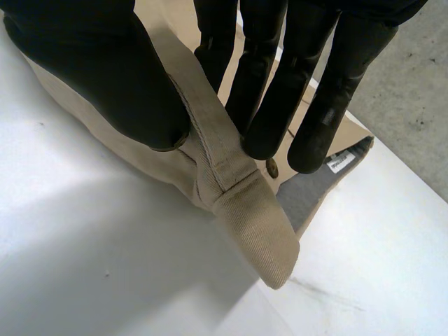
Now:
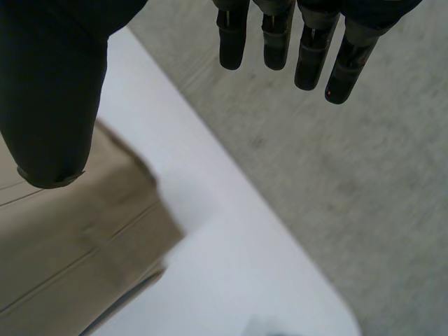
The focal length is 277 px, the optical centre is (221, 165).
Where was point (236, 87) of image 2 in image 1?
[389, 70]
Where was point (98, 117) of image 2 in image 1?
hidden
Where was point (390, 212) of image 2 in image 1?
out of view
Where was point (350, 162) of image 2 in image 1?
out of view
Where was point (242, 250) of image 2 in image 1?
[436, 234]
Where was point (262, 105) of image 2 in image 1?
[423, 84]
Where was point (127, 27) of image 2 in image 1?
hidden
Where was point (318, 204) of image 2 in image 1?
out of view
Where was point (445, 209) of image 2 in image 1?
out of view
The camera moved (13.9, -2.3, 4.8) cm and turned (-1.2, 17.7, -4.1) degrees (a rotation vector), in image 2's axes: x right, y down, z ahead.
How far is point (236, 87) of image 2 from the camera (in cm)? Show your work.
In image 1: (389, 70)
Lens distortion: small
Corrected for the turn = (389, 70) rotated by (1.2, -17.7, 4.1) degrees = (294, 84)
Disparity in x = 294 - 236 = 58 px
Pixels from centre = 294 - 221 = 73 px
Depth = (focal length * move right - pixels from centre * move ahead) / disparity = (277 * 13.9 - 73 * 4.8) / 58 = (3850.3 - 350.4) / 58 = 3499.9 / 58 = 60.3 cm
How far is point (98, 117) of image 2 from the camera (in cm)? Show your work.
In image 1: hidden, so can't triangulate
Depth: about 37.9 cm
